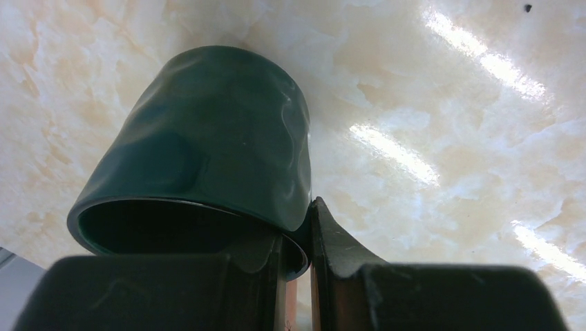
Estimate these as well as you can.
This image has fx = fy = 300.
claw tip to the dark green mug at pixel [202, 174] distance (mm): 68
